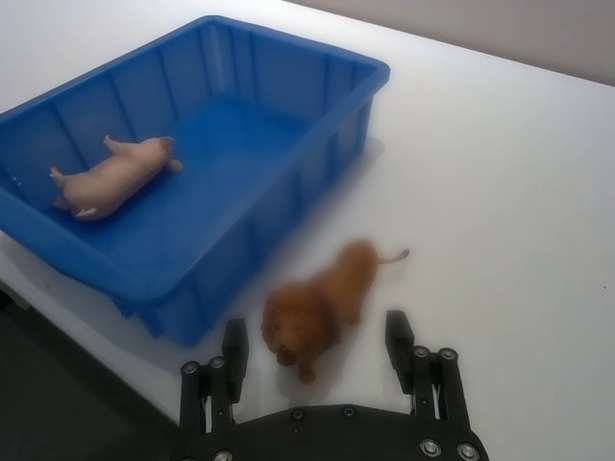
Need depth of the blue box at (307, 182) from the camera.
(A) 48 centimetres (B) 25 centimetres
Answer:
(B) 25 centimetres
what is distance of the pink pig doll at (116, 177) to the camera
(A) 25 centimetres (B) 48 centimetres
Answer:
(A) 25 centimetres
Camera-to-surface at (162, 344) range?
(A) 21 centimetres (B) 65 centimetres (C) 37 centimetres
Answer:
(A) 21 centimetres
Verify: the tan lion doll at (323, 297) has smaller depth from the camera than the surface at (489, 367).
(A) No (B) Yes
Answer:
(B) Yes
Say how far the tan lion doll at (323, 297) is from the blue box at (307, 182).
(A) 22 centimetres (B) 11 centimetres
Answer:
(B) 11 centimetres
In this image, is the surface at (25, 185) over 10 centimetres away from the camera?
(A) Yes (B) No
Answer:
(A) Yes
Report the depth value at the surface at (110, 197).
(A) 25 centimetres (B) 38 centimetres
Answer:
(A) 25 centimetres
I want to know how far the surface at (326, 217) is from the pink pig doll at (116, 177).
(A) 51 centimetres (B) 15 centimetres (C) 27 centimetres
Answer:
(B) 15 centimetres
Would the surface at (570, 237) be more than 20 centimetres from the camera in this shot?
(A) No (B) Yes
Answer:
(B) Yes
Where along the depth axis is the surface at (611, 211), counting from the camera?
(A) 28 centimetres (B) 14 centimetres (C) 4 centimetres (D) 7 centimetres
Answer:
(A) 28 centimetres
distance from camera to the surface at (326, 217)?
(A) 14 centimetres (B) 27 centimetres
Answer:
(B) 27 centimetres
